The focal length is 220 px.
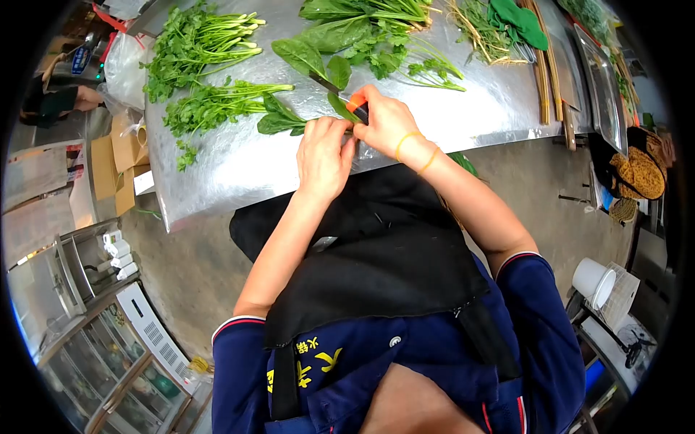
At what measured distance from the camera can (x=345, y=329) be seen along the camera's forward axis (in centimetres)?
18.1

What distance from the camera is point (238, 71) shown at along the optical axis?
32.9 centimetres

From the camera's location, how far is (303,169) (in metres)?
0.304

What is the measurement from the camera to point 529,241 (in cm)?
21.5

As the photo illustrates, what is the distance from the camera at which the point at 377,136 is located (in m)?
0.267

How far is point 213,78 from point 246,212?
1.239 feet

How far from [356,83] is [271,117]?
15.2 cm

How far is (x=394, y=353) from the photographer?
0.470 feet

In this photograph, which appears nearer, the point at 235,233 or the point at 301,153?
the point at 301,153

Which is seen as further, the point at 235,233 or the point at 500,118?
the point at 235,233

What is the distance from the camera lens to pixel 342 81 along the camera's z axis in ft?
0.942

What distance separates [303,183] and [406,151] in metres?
0.145

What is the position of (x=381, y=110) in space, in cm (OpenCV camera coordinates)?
(5.0, -13.3, 25.2)

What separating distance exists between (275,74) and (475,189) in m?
0.375

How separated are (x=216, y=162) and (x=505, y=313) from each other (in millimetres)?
487

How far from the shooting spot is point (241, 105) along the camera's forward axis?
0.317 metres

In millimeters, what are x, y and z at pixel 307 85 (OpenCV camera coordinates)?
(-59, -227, 328)

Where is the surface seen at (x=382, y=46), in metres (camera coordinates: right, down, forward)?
(0.072, -0.303, 0.303)

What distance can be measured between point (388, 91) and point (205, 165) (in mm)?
368

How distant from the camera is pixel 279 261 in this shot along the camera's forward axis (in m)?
0.291
